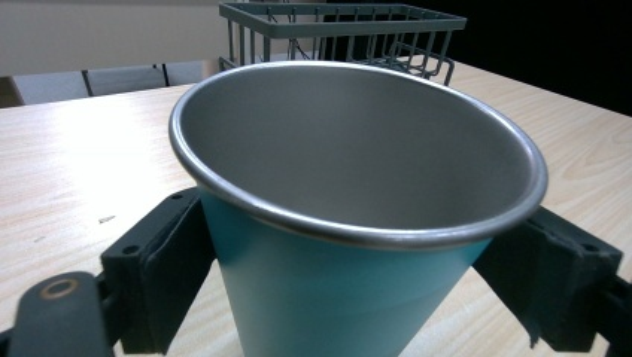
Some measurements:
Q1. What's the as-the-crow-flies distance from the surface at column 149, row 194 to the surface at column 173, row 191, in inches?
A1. 0.6in

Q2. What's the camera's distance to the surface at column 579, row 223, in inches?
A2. 9.3in

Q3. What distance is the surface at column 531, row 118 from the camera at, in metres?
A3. 0.405m

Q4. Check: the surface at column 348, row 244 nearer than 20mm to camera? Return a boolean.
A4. false

